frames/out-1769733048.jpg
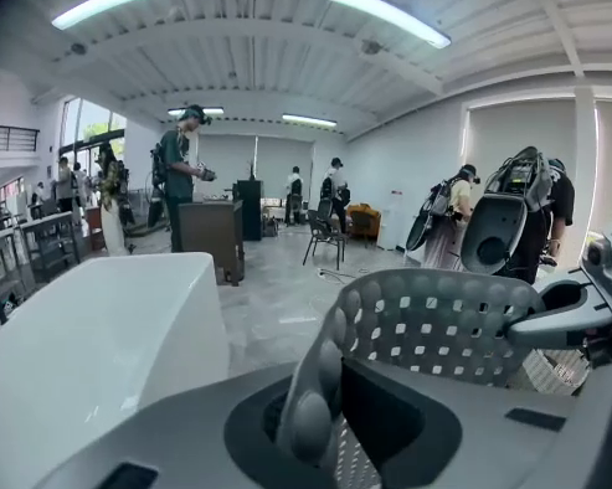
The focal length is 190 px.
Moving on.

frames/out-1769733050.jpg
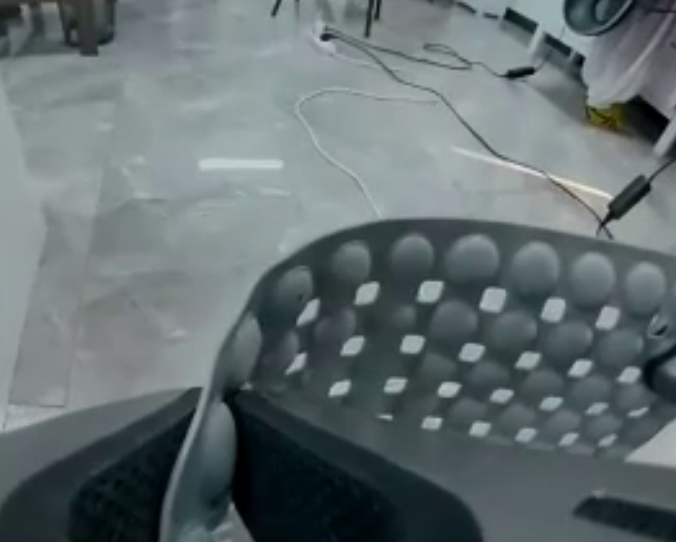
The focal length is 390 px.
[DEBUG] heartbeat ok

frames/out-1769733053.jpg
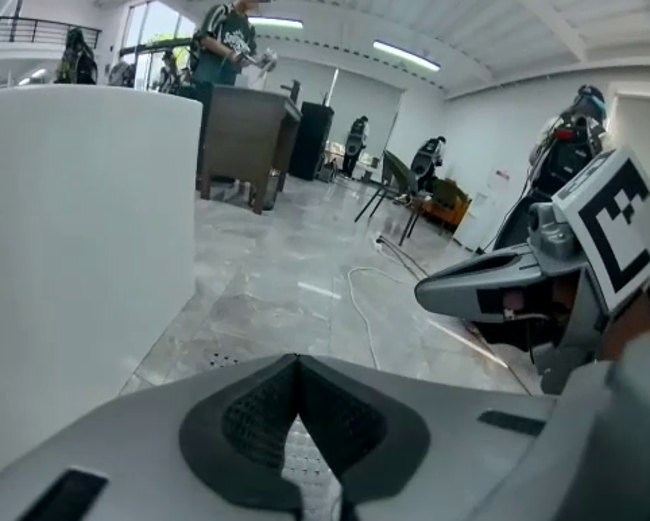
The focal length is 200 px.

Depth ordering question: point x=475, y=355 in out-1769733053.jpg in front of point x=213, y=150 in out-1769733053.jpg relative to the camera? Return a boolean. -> true
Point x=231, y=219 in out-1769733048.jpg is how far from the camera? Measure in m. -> 1.56
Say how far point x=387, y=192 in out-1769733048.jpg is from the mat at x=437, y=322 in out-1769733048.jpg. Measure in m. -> 3.84
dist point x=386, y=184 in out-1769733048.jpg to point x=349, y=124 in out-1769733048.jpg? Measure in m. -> 1.83
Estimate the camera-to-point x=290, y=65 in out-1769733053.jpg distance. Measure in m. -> 3.19
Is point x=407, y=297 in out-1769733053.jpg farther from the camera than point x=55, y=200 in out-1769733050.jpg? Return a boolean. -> true
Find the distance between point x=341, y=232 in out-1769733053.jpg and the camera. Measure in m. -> 1.46
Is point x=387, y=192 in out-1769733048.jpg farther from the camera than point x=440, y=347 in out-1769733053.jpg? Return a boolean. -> true
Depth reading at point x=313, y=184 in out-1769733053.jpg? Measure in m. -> 2.58
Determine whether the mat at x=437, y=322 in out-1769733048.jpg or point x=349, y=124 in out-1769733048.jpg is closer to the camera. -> mat at x=437, y=322 in out-1769733048.jpg
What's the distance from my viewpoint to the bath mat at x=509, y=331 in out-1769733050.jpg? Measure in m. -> 0.17
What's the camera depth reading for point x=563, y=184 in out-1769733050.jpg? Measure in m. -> 1.11
